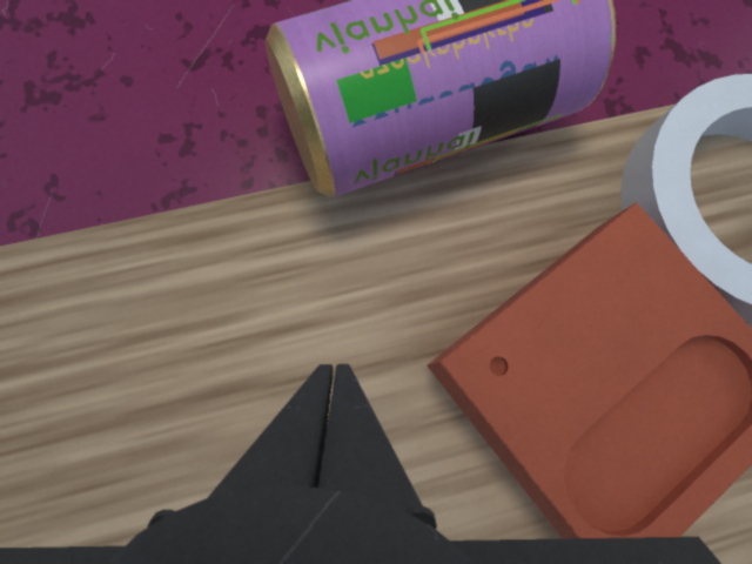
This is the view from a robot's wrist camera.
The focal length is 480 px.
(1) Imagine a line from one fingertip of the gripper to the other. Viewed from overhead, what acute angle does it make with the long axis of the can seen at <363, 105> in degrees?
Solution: 21
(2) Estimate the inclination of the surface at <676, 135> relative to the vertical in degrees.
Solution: 90
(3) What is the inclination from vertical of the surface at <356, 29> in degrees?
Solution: 83
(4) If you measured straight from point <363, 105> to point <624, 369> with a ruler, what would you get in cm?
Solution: 13.3
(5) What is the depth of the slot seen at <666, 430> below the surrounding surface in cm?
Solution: 0.5
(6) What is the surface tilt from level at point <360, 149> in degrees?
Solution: 61
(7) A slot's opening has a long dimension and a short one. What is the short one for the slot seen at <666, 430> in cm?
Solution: 3.7
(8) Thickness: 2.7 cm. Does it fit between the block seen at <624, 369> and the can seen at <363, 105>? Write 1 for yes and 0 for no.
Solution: 1
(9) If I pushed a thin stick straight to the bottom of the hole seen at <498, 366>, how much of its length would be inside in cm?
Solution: 0.3
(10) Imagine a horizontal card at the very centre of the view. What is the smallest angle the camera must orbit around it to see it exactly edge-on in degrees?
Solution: 77
